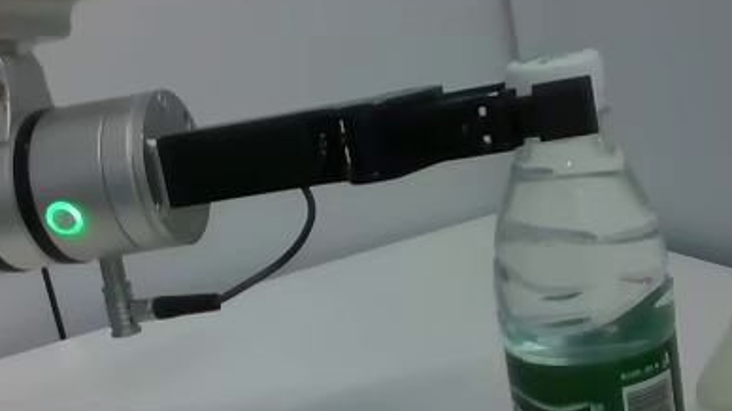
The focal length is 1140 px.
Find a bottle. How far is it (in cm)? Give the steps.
Location: (583, 289)
Edge pixels: (500, 327), (672, 305)
Apparent span = sqrt((672 - 500)^2 + (327 - 305)^2) = 173 px
Real span: about 5.7 cm
Distance from the camera = focal length * real span / apparent span = 1140 * 5.7 / 173 = 37.6 cm
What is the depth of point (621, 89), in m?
0.765
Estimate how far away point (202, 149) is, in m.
0.383
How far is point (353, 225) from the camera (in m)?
0.871
